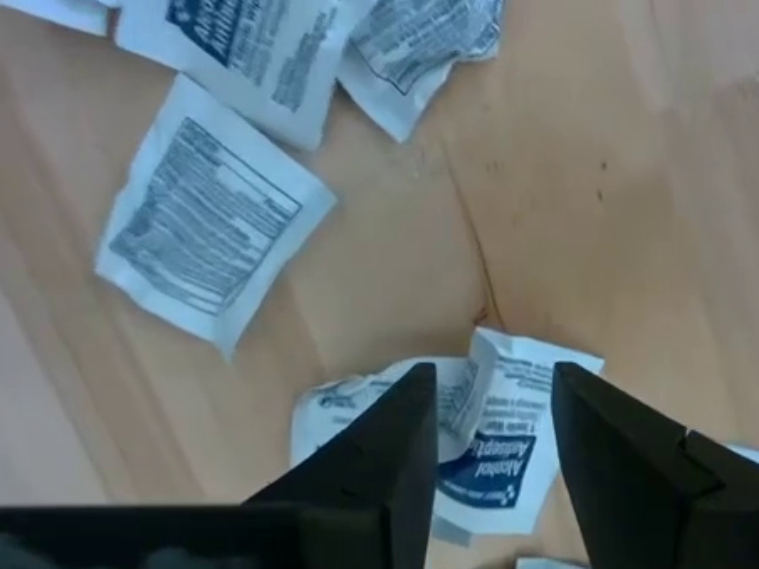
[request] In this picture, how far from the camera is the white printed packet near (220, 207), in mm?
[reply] 124 mm.
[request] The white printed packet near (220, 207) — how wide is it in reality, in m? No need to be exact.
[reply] 0.04 m.
